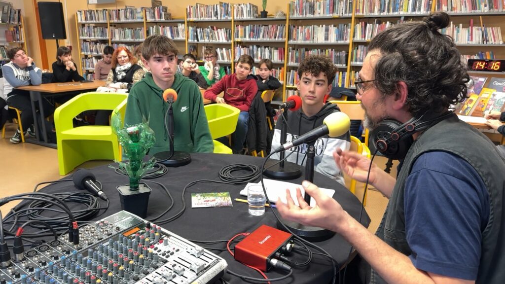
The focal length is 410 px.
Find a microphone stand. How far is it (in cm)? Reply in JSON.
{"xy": [299, 227], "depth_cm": 97.0}
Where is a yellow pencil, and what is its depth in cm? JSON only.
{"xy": [246, 202], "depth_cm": 113.4}
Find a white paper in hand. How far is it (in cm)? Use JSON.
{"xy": [280, 190], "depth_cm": 117.8}
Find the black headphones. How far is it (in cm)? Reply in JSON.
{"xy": [401, 133], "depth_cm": 88.5}
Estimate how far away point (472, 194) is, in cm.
72.5
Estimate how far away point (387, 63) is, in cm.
87.2
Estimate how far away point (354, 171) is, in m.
1.16
